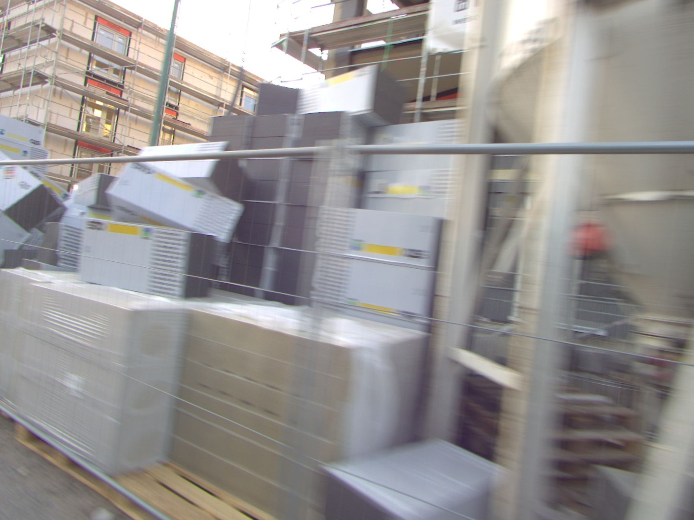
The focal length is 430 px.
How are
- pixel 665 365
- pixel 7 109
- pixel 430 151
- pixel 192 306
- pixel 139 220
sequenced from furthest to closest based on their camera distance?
pixel 7 109 > pixel 139 220 > pixel 192 306 > pixel 665 365 > pixel 430 151

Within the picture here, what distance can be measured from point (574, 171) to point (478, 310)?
5.38 ft

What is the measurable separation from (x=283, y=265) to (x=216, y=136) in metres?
1.50

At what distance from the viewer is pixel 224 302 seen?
3.51 metres

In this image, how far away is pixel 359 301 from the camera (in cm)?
353

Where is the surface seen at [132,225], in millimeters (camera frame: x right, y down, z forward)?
(-1894, -288, 3754)

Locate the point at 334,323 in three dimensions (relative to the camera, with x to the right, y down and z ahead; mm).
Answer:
(-99, 466, 3248)

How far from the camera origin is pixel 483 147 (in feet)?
4.43

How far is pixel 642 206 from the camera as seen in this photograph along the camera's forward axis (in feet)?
7.95

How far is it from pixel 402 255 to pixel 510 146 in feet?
6.95

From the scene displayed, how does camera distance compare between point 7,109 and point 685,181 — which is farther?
point 7,109

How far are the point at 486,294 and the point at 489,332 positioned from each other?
431cm

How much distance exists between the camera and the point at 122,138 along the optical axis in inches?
838

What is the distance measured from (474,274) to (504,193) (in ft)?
20.1

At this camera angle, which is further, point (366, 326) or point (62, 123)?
point (62, 123)

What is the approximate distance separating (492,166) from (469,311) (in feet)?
4.04

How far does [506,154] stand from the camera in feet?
4.80

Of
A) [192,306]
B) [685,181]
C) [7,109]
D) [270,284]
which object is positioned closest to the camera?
[685,181]

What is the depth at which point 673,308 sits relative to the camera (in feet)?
8.71

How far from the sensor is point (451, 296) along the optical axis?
3053 millimetres

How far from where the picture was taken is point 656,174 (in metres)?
2.31

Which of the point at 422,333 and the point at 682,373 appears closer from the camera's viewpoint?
the point at 682,373

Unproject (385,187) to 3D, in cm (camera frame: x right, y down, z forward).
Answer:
(34, -63, 391)
